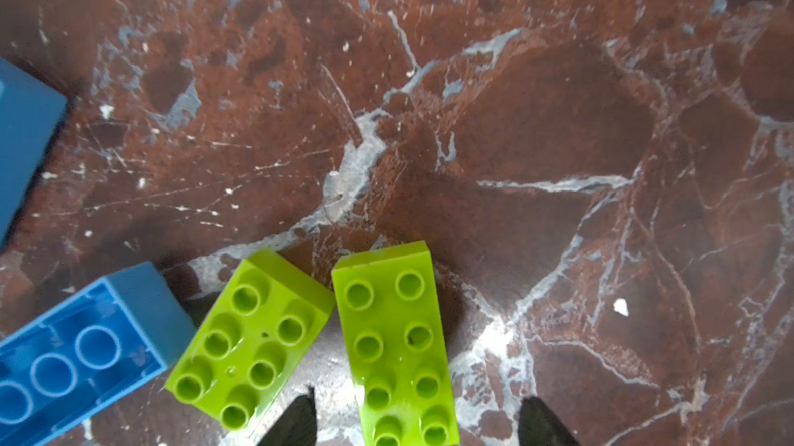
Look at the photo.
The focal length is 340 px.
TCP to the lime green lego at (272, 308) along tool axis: 0.8 inches
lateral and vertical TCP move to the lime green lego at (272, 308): left: 1.8 inches, up: 0.6 inches
